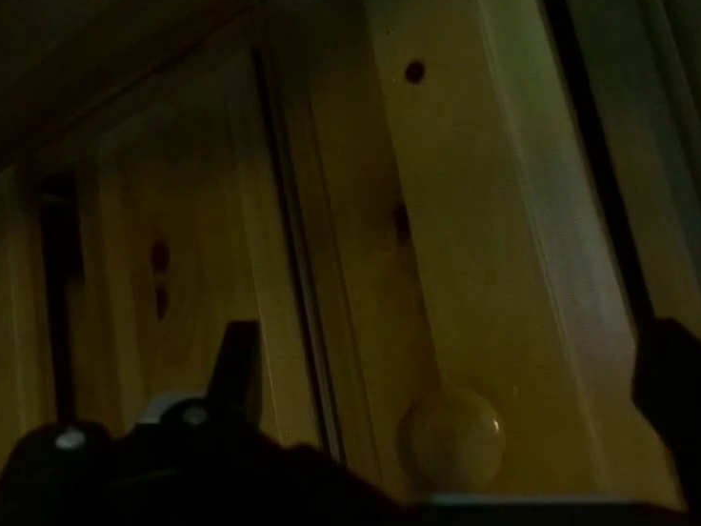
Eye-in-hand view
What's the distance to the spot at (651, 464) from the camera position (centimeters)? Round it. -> 28 cm.
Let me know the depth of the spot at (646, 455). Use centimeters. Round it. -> 28 cm.
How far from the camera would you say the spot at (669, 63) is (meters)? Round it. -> 0.30 m.
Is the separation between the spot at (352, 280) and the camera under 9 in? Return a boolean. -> False
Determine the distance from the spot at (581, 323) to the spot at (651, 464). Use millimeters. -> 61 mm.
